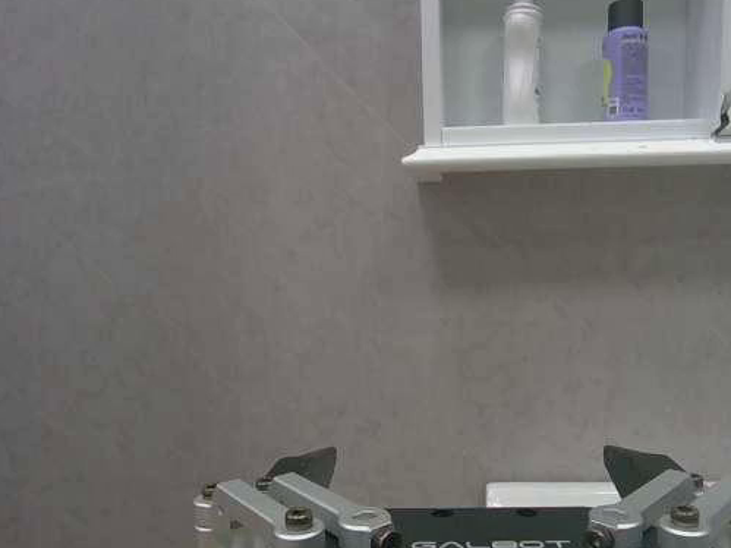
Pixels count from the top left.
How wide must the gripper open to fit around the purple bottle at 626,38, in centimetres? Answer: 4.2 centimetres
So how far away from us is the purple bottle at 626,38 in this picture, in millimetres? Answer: 560 millimetres
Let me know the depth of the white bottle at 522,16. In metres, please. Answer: 0.567 metres
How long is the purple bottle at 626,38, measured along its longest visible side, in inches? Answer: 4.6 inches
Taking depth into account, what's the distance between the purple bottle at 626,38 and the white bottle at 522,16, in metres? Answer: 0.104 metres
